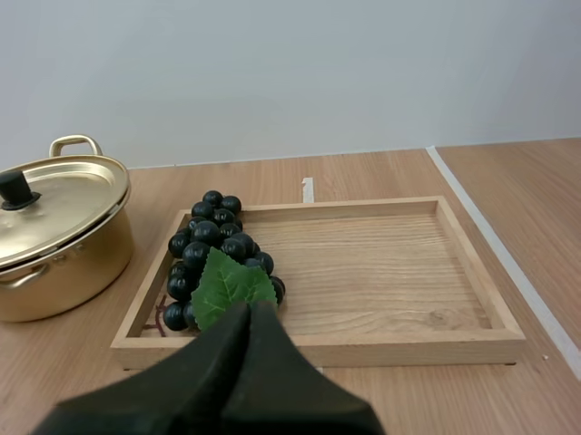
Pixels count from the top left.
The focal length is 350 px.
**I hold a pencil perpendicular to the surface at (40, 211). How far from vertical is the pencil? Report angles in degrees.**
8°.

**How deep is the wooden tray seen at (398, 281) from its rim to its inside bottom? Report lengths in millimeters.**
16 millimetres.

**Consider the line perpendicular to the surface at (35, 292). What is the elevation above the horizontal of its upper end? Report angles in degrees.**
13°.

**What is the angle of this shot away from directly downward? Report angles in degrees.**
54°.

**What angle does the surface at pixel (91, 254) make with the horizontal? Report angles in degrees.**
77°.

